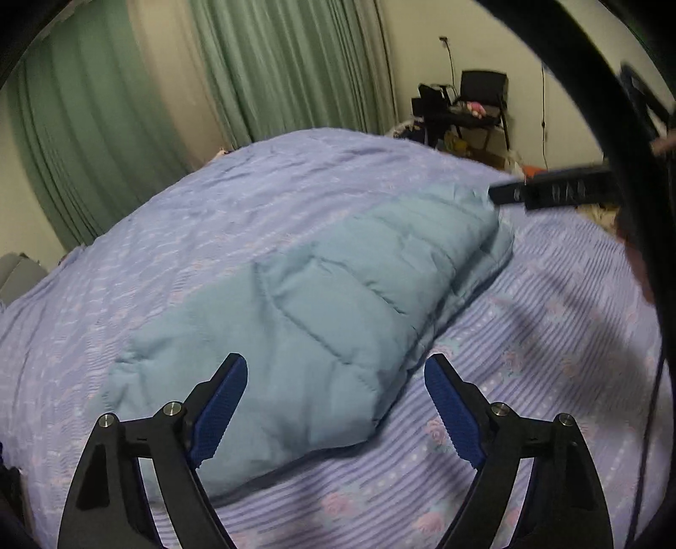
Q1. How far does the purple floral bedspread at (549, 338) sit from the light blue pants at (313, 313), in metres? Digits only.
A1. 0.217

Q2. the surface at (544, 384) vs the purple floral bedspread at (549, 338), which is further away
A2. purple floral bedspread at (549, 338)

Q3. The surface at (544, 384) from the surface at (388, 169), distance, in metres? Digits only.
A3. 0.492

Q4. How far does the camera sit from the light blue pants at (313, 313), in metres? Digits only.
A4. 0.193

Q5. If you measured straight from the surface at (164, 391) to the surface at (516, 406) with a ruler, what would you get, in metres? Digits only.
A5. 0.263

